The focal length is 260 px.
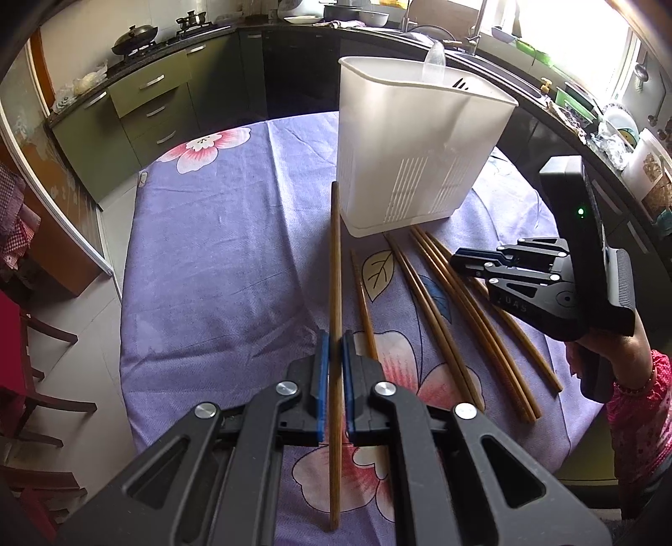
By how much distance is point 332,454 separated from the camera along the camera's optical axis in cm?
11.3

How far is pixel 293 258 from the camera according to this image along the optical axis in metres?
0.234

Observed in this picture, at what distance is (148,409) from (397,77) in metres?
0.342

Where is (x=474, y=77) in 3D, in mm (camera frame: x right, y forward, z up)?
(130, 159, 183)

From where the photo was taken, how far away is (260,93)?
1.317 metres

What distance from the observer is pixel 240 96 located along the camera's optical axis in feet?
4.611

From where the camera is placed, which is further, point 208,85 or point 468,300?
point 208,85

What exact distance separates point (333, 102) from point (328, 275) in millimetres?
1135

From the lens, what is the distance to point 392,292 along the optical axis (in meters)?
0.223

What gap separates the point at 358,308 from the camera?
214 millimetres

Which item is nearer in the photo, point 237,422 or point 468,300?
point 237,422

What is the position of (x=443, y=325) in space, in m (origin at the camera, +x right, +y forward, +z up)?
(0.094, 0.206, -0.043)

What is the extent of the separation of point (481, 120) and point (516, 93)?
2.135ft

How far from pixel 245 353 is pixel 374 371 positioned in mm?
134

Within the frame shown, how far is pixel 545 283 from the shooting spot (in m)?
0.138

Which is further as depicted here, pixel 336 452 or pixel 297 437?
pixel 336 452

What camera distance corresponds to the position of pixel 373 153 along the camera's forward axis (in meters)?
0.157

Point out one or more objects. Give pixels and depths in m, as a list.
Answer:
- white slotted holder (416, 156): 0.167 m
- tabletop (219, 261): 0.230 m
